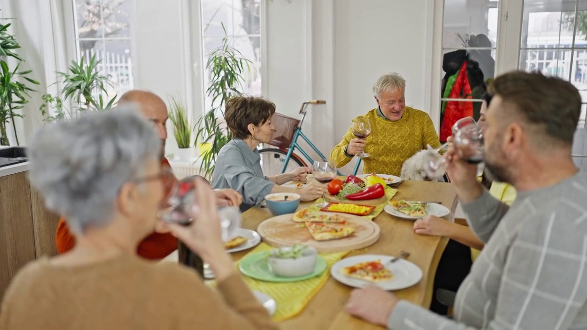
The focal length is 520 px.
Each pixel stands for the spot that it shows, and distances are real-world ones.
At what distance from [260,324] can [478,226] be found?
0.92 metres

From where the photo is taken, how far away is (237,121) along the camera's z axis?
2.72 metres

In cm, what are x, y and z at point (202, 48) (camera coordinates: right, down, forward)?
(-87, -111, 500)

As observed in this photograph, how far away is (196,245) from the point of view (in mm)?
1059

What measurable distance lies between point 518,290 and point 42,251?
315cm

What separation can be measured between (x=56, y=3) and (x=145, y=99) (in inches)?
155

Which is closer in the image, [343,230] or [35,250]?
[343,230]

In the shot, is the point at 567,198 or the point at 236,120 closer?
the point at 567,198

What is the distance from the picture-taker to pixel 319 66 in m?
4.60

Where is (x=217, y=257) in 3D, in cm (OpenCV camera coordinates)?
(-15, 19, 105)

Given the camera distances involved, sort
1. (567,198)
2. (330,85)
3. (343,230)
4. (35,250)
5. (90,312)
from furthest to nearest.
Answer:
(330,85)
(35,250)
(343,230)
(567,198)
(90,312)

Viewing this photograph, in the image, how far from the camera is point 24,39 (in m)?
5.20

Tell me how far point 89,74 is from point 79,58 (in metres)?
0.57

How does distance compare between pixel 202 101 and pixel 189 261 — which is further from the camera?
pixel 202 101

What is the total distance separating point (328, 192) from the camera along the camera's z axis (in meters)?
2.63

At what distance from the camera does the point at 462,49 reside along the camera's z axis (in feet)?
14.4

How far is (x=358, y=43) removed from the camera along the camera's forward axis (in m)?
4.54

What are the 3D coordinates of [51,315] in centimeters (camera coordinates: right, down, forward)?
(-41, 26, 90)

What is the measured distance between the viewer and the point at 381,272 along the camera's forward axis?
1.51 m

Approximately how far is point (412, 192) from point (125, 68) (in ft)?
11.9

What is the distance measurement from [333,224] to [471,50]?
3001 millimetres

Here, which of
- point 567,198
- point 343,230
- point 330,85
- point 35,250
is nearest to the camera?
point 567,198

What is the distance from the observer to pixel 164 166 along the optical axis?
2.08m
